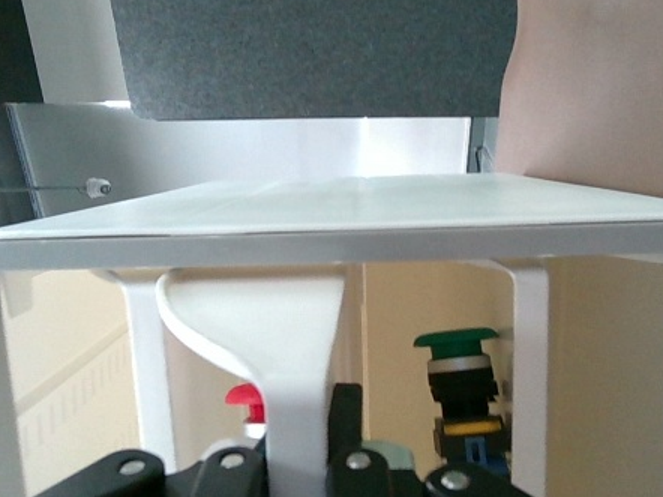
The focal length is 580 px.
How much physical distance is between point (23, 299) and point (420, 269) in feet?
0.534

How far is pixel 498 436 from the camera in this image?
242 mm

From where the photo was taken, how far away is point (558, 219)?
189 millimetres

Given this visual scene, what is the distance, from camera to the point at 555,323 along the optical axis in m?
0.219

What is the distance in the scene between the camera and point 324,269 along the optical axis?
0.687 ft

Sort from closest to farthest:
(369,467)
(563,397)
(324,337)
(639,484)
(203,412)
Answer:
(369,467), (324,337), (203,412), (639,484), (563,397)

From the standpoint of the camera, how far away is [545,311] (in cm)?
20.1

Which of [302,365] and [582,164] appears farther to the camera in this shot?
[582,164]

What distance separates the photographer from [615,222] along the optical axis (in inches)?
7.37

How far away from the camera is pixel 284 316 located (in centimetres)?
16.8

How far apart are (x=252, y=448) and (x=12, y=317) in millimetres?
140

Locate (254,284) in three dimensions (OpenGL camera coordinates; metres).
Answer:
(-0.026, -0.012, -0.197)

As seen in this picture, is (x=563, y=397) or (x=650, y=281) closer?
(x=650, y=281)

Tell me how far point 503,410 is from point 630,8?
0.235 m

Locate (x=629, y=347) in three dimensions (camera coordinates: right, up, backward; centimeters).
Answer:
(14.1, -4.7, -27.0)

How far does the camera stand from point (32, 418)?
241 millimetres

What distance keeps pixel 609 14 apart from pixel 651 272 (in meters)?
0.183

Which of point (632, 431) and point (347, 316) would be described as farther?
point (632, 431)

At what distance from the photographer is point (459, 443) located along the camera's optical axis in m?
0.246

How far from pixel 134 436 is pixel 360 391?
0.209 metres

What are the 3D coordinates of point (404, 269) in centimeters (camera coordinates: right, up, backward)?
(3.3, -0.9, -26.1)

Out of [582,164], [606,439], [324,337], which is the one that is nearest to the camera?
[324,337]

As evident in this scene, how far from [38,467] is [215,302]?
127 millimetres
